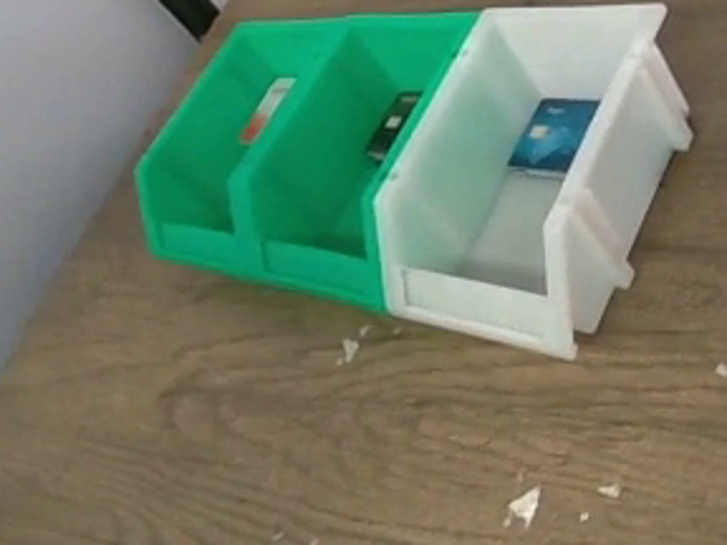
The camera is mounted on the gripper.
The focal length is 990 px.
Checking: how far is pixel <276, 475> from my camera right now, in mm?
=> 576
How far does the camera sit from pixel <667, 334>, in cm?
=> 47.6
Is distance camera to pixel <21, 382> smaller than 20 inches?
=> No
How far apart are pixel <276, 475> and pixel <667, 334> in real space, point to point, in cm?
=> 23.6
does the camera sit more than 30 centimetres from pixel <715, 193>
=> Yes
